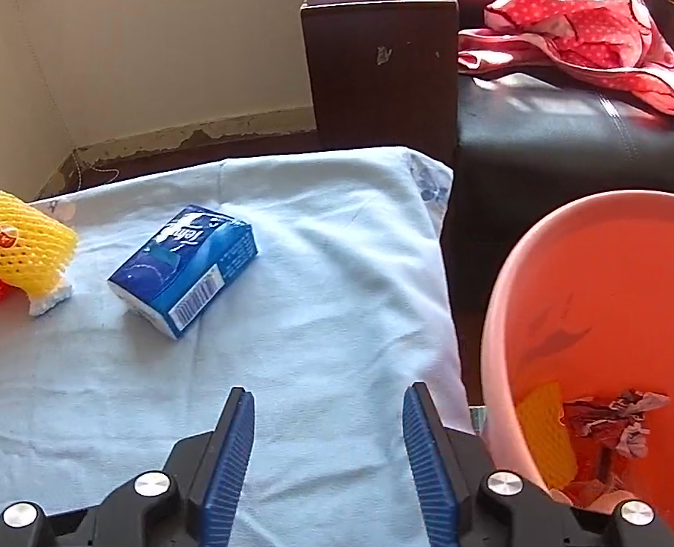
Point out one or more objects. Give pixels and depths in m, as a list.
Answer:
- red dotted garment (579, 26): 0.649 m
- black armchair (549, 123): 0.576 m

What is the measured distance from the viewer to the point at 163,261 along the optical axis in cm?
23.6

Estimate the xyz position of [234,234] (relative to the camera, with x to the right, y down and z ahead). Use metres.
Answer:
(-0.056, -0.022, 0.249)

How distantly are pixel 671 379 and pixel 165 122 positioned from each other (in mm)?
1441

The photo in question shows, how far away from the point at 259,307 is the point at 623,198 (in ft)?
0.68

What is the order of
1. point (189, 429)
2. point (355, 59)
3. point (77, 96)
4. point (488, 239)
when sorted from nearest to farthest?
point (189, 429) → point (355, 59) → point (488, 239) → point (77, 96)

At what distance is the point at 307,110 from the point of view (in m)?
1.31

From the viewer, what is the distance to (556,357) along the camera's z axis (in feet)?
0.95

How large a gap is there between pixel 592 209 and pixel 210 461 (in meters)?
0.21

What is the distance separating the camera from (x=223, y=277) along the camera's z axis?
24.8 cm

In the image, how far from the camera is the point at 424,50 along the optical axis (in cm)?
47.9

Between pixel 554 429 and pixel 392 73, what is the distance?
416 mm

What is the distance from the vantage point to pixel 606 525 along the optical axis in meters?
0.07

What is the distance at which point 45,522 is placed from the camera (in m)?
0.06

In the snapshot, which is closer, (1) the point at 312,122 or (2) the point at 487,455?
(2) the point at 487,455

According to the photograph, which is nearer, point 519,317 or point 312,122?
point 519,317

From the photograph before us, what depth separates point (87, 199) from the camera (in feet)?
1.04

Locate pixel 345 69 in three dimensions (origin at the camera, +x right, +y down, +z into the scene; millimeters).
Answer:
(10, -240, 505)
